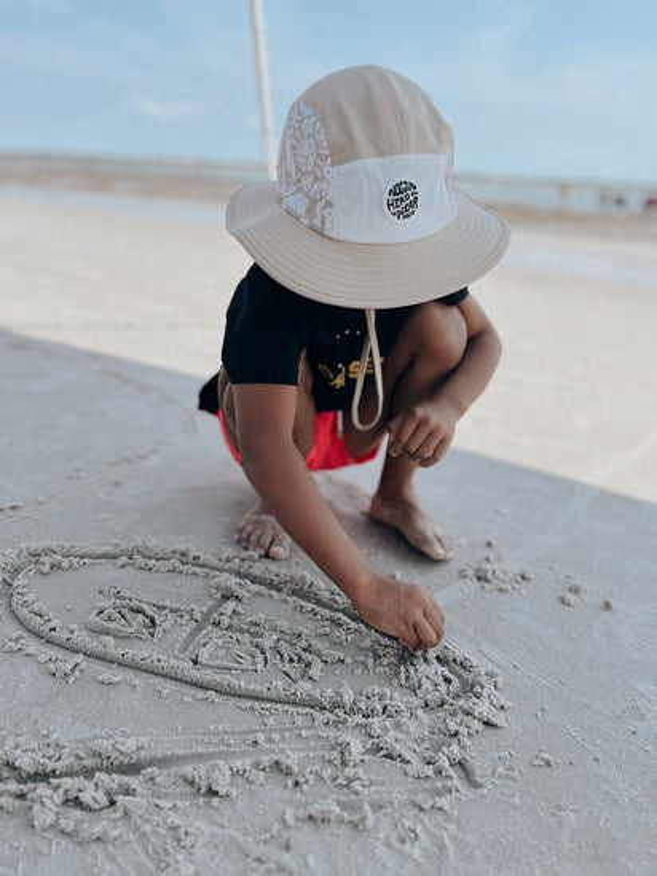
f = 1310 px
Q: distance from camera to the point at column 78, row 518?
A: 1.73 m
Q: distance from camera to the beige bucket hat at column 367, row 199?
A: 1.38 m
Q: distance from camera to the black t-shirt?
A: 1.50 m
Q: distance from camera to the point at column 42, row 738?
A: 1.28 m
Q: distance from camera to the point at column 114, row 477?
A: 1.88 m
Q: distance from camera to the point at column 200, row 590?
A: 1.57 m
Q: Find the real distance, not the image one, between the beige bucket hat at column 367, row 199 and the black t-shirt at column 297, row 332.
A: 0.19 m
